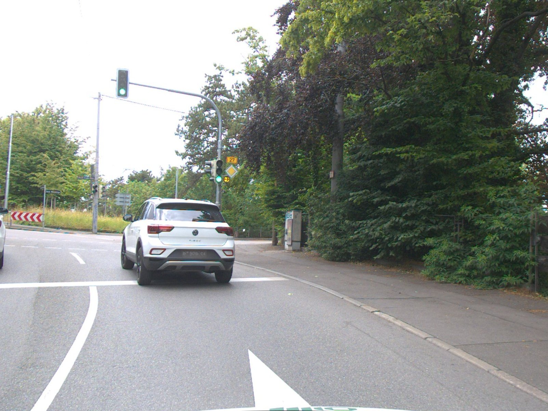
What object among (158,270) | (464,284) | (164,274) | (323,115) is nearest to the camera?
(158,270)

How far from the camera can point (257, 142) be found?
49.9ft

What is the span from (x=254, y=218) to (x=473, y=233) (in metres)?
45.9

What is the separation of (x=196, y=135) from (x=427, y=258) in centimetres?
4730

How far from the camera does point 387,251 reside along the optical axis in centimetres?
1377

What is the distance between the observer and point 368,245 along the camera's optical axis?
14.4 meters

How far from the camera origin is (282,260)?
16.0 metres

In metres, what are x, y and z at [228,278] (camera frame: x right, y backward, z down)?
(-0.86, -10.39, 1.31)

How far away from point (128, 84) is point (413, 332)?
15884 millimetres

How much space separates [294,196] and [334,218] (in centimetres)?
562

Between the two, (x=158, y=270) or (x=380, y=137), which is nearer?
(x=158, y=270)

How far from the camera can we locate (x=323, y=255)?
17041 mm

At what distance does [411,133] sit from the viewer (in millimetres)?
14823

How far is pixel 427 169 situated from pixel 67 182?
4410 centimetres

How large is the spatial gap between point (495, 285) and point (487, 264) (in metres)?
0.43

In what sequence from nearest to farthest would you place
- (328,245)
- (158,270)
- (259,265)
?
(158,270) → (259,265) → (328,245)

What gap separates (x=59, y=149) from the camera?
2092 inches

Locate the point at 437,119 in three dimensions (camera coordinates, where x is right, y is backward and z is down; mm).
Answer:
(3510, -11778, -1755)

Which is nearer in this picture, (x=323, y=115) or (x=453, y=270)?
(x=453, y=270)

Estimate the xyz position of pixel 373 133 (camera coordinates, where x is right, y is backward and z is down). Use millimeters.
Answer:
(2413, -13343, -1655)

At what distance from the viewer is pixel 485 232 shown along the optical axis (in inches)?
467

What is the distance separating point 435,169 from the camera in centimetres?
1276
